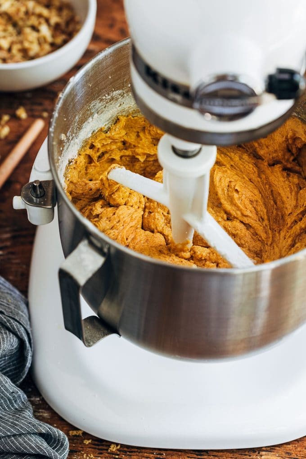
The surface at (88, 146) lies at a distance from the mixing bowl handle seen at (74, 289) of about 26.9 centimeters.
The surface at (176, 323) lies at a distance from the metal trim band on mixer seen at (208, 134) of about 19.0 centimeters.
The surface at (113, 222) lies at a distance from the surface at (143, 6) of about 32.1 centimeters.
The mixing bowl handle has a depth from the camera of 75.9 centimeters.
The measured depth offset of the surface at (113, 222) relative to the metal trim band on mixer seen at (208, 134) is 24.4 centimeters.
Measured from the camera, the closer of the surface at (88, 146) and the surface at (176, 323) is the surface at (176, 323).
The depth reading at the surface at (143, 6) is 66.0 centimeters.
